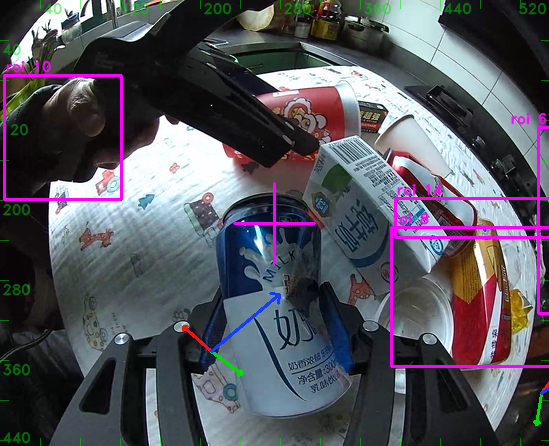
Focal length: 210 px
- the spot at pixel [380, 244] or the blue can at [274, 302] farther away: the spot at pixel [380, 244]
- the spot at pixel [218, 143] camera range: 8 in
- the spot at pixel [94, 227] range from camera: 6 in
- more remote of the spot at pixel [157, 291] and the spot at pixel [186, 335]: the spot at pixel [157, 291]
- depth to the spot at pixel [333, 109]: 6 in
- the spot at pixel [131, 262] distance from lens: 6 in
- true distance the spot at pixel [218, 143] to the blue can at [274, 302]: 7 in
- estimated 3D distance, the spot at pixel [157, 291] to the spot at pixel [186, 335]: 3 in
